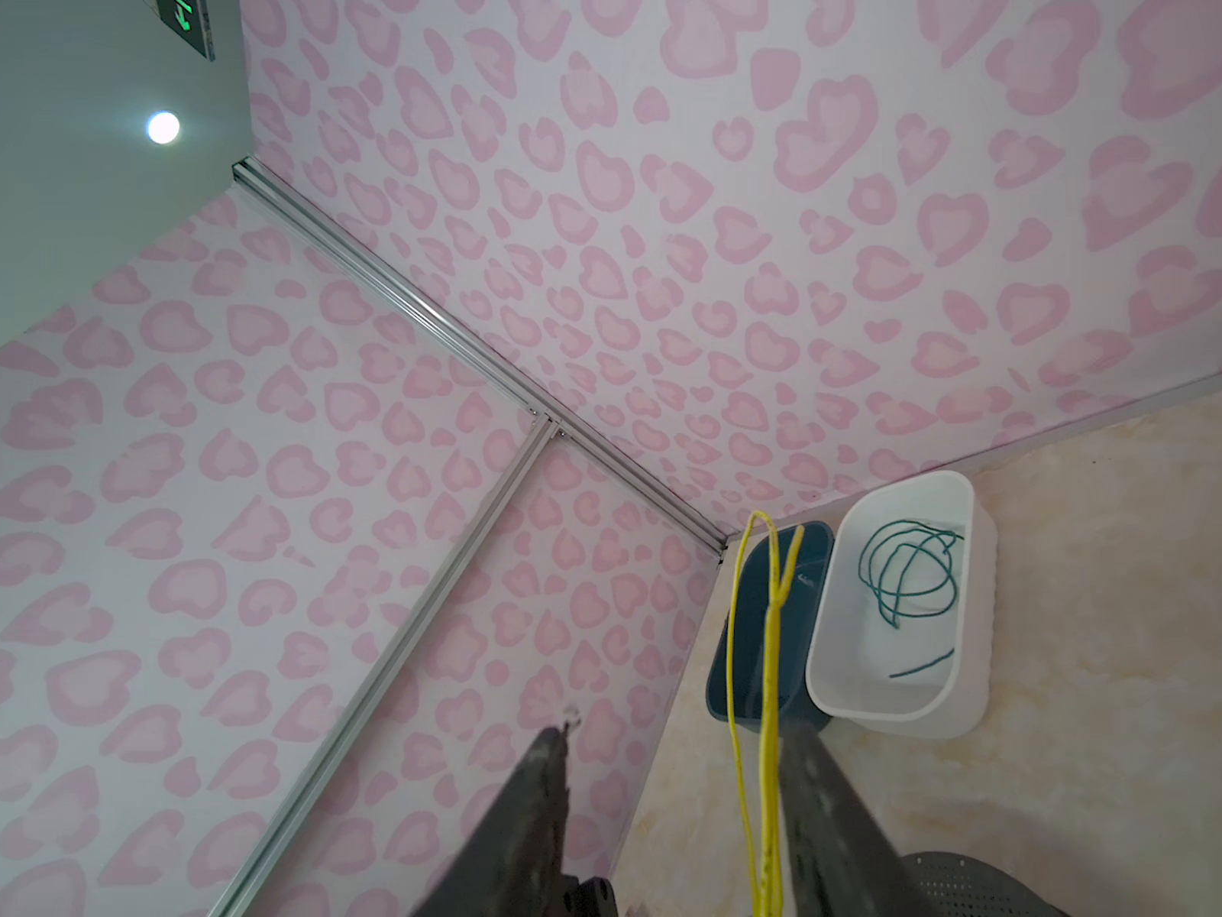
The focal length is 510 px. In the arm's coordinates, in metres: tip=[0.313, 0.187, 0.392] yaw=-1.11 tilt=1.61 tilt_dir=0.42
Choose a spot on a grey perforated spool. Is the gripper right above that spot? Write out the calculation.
Grey perforated spool: at (957, 886)
Going straight down, the gripper lands: below the image
Offset right in the image ≈ -0.093 m
Offset up in the image ≈ 0.128 m
Image right, in the arm's axes = (cos(yaw), sin(yaw)) = (cos(-1.11), sin(-1.11)) = (0.445, -0.896)
Image up, in the arm's axes = (-sin(yaw), cos(yaw)) = (0.896, 0.445)
Move = offset right × image right + offset up × image up = -0.093 × (0.445, -0.896) + 0.128 × (0.896, 0.445) = (0.073, 0.140) m
Goal = tip + move = (0.313, 0.187) + (0.073, 0.140) = (0.386, 0.327) m
Distance to move = √(0.073² + 0.140²) = 0.158 m
Lined up (within 0.02 m)? 0.158 ≥ 0.02, so no
